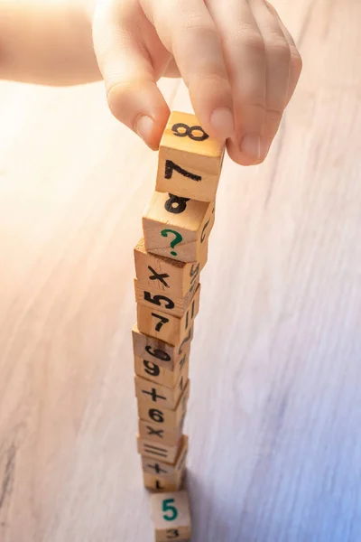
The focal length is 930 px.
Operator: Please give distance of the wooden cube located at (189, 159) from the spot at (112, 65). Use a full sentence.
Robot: Taking depth into account, the wooden cube located at (189, 159) and the spot at (112, 65) are 0.057 metres apart.
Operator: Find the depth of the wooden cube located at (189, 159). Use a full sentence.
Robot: The wooden cube located at (189, 159) sits 0.285 metres from the camera.
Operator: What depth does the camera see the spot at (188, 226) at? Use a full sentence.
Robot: In this image, the depth of the spot at (188, 226) is roughly 0.295 metres.
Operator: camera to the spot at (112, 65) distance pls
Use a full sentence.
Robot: From the look of it, the spot at (112, 65) is 0.320 metres from the camera.
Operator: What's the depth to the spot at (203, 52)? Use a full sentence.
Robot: Looking through the camera, the spot at (203, 52) is about 0.292 metres away.
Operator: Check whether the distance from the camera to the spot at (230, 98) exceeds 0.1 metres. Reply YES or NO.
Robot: YES
